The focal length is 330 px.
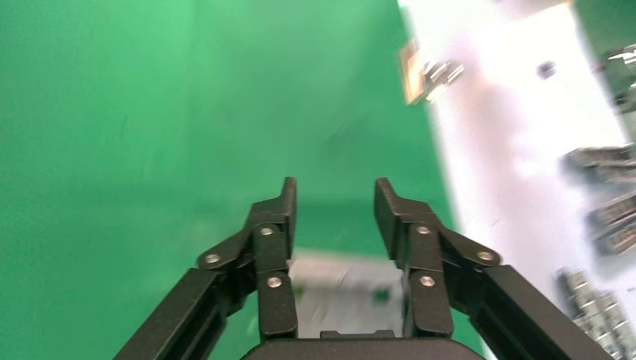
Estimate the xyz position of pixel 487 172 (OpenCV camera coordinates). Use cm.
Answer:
(14.2, -1.0, 27.6)

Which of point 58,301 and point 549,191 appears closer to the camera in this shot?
point 58,301

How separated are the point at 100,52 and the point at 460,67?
0.303 meters

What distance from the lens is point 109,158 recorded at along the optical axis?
211mm

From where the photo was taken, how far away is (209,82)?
0.803ft

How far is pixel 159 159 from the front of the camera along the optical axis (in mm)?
219

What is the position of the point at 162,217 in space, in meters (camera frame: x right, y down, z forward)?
(-0.101, 0.021, 0.208)

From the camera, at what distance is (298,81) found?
26.2 centimetres

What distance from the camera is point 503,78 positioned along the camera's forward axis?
1.051 feet

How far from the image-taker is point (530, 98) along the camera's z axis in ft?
1.049

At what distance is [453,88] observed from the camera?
29.9 centimetres

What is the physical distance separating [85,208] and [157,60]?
117 millimetres

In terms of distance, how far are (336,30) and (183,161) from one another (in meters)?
0.175

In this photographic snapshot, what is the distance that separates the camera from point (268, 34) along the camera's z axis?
0.889 ft

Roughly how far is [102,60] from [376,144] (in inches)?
8.26

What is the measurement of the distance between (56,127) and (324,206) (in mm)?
183

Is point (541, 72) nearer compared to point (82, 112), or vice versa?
point (82, 112)

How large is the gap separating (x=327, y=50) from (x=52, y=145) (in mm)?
211

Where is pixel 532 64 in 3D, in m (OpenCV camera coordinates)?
(0.222, -0.124, 0.339)

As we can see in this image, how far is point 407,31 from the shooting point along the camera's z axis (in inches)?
12.22

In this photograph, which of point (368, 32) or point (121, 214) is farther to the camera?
point (368, 32)
